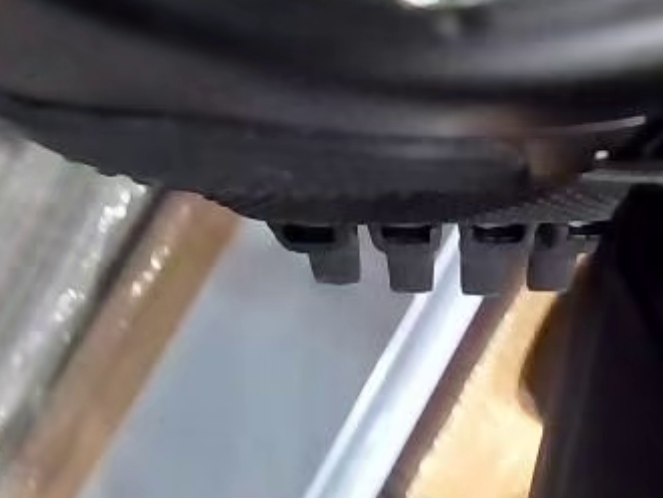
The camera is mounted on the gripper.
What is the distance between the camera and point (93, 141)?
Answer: ~6.6 cm
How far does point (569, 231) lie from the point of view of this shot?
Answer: ~12.4 cm
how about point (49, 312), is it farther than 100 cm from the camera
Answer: no
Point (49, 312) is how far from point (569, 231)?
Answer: ~75.6 cm
